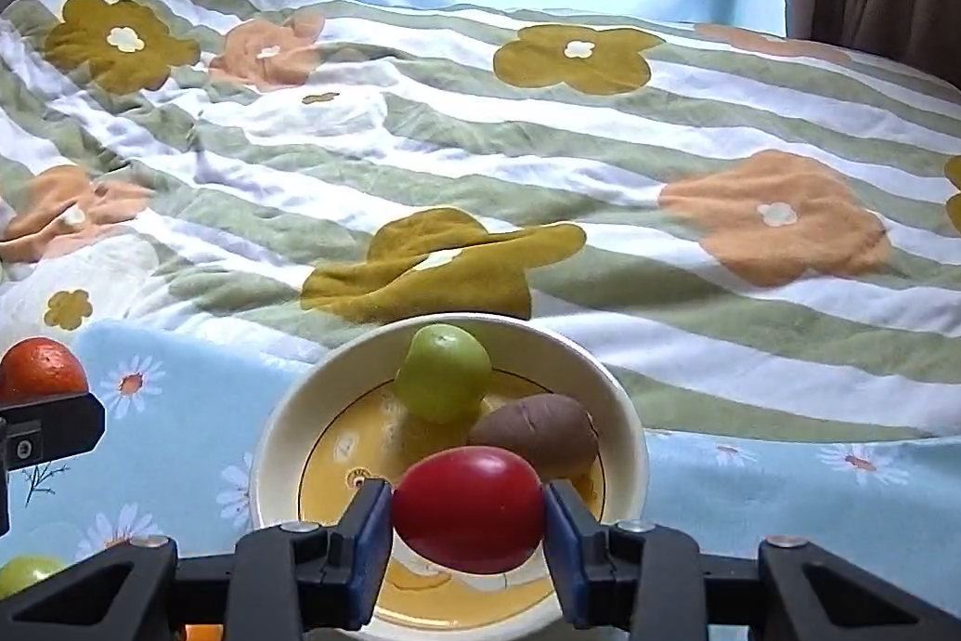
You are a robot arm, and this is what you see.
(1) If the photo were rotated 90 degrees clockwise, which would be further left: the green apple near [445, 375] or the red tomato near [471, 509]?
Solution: the red tomato
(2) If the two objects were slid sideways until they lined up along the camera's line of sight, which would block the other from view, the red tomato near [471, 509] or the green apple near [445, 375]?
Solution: the red tomato
